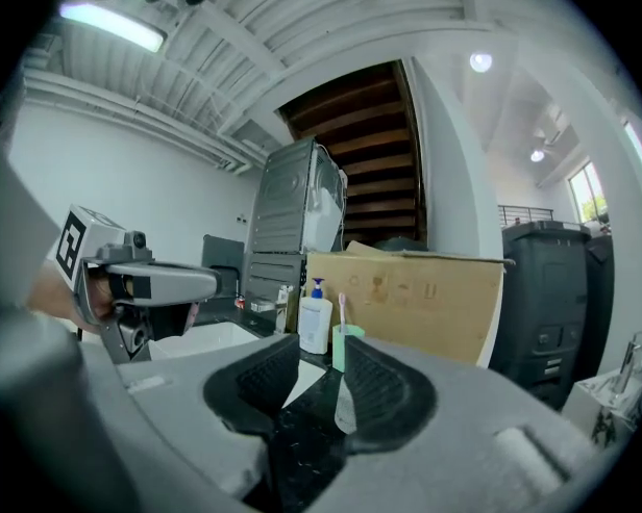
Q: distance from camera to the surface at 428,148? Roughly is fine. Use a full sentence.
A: Looking through the camera, the surface at 428,148 is about 125 centimeters away.
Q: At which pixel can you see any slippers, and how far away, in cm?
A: I can't see the slippers here.
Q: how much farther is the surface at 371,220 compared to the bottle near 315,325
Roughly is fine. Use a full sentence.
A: Along the optical axis, the surface at 371,220 lies beyond the bottle near 315,325 by 201 centimeters.
